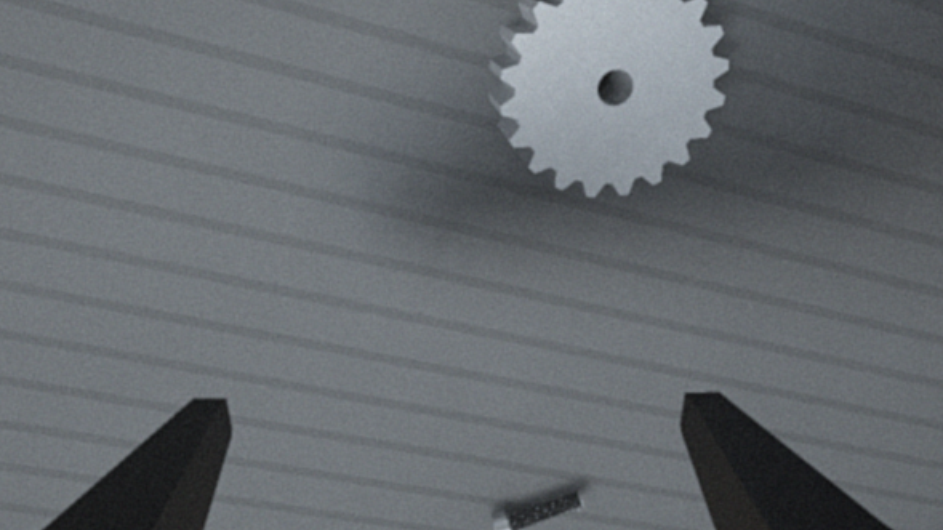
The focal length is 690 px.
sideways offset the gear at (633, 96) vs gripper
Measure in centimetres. right 4.1 cm
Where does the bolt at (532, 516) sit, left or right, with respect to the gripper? right
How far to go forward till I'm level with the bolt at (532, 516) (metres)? 0.056 m
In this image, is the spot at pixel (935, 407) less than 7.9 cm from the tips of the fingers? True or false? false
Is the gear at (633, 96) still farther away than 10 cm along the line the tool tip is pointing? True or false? false
